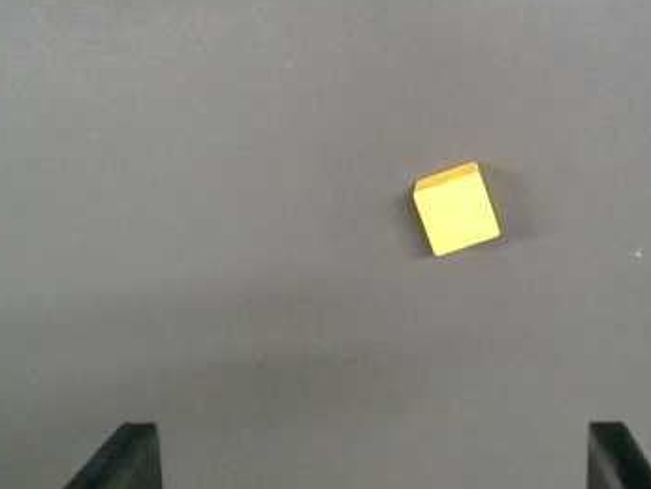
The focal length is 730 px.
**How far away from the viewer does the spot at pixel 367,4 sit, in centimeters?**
approx. 54.0 centimeters

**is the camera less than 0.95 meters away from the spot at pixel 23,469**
yes

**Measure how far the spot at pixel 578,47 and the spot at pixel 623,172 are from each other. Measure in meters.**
approx. 0.102 meters

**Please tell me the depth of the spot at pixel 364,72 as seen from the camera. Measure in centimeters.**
approx. 55.3 centimeters

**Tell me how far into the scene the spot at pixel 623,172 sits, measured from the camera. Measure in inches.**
approx. 21.3 inches

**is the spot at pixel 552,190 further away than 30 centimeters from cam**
yes

